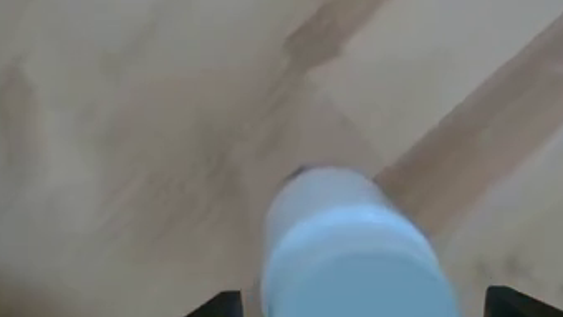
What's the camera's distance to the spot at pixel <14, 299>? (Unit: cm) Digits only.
16.5
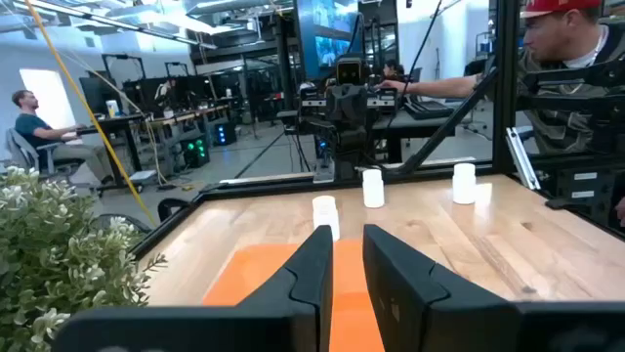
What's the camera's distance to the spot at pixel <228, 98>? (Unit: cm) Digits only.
463.2
